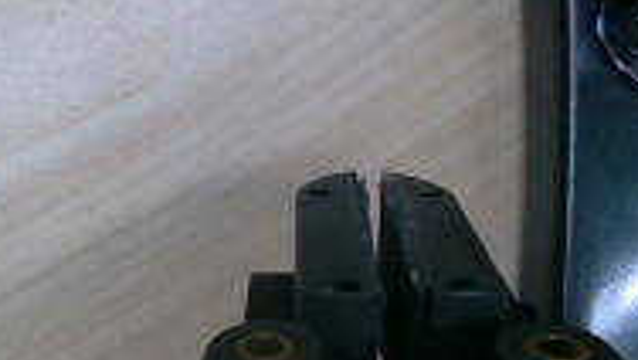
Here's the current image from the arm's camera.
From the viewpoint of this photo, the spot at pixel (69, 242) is 11.9 cm away.
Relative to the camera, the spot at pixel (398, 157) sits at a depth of 13.1 cm.
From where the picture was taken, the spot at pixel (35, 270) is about 11.8 cm away.
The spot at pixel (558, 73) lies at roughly 13.9 cm from the camera.
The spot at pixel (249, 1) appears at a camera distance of 13.1 cm.
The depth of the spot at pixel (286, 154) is 12.8 cm.
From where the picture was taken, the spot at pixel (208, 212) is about 12.4 cm away.
